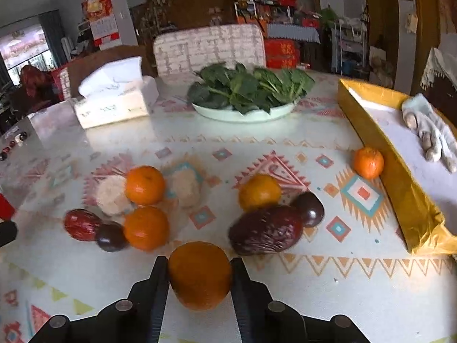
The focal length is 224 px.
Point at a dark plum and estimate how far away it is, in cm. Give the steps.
Position in the image: (111, 236)
Opposite edges: (105, 223), (115, 252)
Size in the image = √((115 - 105)² + (252 - 223)²) = 31 px
Real size ≈ 2.3 cm
Distance from the camera = focal length × real size / size in the image = 224 × 2.3 / 31 = 16.6 cm
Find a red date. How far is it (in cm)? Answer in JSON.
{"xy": [82, 225], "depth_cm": 17.2}
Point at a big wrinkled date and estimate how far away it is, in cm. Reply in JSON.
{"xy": [268, 230], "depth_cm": 13.2}
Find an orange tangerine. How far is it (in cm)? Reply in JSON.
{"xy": [200, 282], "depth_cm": 9.9}
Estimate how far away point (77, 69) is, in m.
0.764
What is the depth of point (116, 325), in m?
0.064
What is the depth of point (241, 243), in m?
0.140
